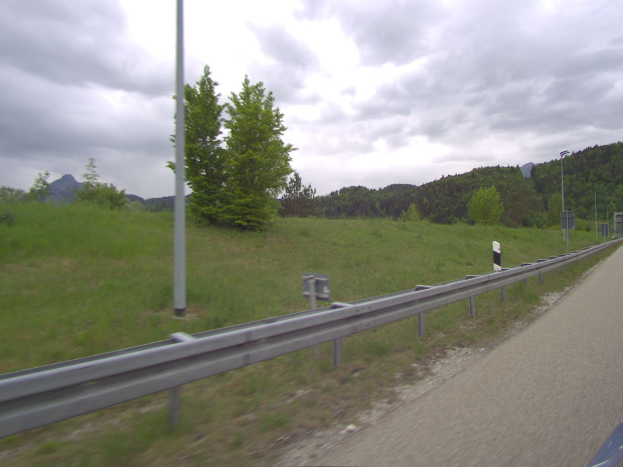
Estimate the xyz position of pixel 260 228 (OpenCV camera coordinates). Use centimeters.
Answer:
(-204, -21, 1567)

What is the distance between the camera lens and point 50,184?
18106 millimetres

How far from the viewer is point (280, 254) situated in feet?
41.8

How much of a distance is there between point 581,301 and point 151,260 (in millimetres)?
10061

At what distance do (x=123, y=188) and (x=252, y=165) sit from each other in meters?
7.13

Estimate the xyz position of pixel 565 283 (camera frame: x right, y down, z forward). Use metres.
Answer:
(7.47, 1.40, 11.12)

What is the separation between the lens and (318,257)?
12.1 m

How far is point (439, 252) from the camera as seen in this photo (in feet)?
58.3

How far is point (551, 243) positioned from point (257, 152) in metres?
32.0

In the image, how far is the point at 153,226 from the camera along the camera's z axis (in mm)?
13261

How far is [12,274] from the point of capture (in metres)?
7.65

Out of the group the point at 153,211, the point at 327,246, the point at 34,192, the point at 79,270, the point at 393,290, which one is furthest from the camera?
the point at 34,192

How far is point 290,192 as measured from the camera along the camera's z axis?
29.7 m

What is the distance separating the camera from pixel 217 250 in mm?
11878

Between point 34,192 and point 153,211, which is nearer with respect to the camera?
point 153,211

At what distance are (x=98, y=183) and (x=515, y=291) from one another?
1722 cm

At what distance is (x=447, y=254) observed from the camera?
18.0 m

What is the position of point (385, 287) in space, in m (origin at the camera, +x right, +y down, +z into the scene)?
(2.00, 1.38, 10.32)

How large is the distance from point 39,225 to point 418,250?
13996 mm

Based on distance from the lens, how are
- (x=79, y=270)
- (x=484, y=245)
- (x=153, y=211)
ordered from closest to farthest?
(x=79, y=270) < (x=153, y=211) < (x=484, y=245)

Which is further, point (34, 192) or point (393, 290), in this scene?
point (34, 192)

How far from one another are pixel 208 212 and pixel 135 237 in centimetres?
347

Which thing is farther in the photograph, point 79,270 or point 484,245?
point 484,245
